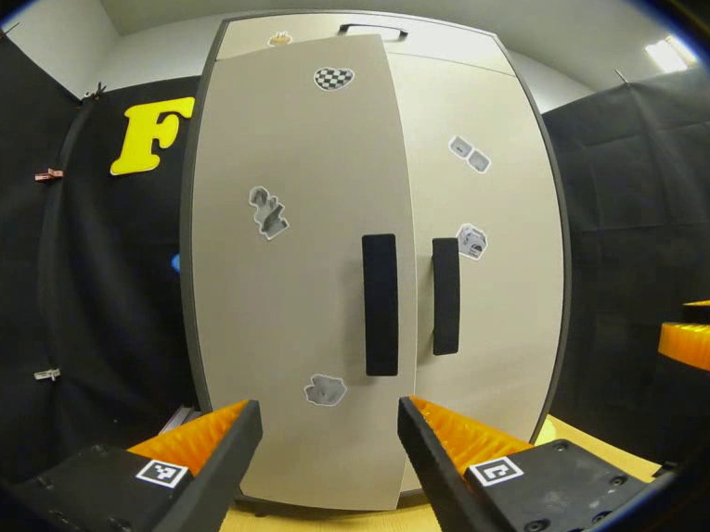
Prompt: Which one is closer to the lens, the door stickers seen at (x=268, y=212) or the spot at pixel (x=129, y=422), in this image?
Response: The door stickers seen at (x=268, y=212).

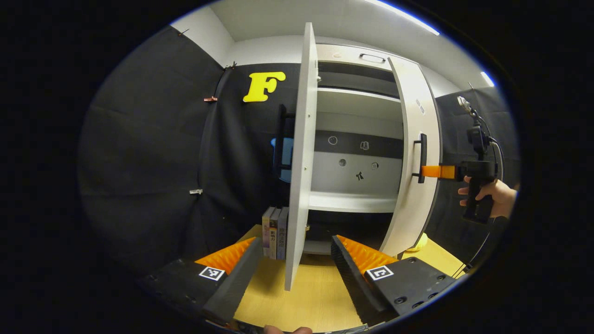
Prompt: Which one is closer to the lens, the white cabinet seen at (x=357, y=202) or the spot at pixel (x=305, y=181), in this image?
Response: The spot at pixel (x=305, y=181).

